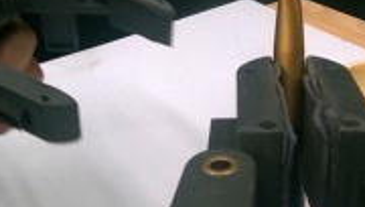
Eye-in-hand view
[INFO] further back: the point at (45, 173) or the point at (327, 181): the point at (45, 173)
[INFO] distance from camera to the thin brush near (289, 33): 12.3 cm
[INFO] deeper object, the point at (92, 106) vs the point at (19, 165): the point at (92, 106)
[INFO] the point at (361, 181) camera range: 7.6 cm
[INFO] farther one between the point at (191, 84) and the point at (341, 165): the point at (191, 84)
